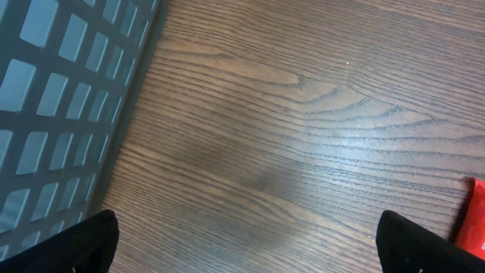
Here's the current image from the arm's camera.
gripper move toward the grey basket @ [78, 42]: Left: 0.099m, up: 0.059m, forward: 0.085m.
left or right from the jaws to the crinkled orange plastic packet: Right.
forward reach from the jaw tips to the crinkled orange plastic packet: 0.079m.
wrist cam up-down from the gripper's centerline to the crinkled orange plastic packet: Down: 0.098m.
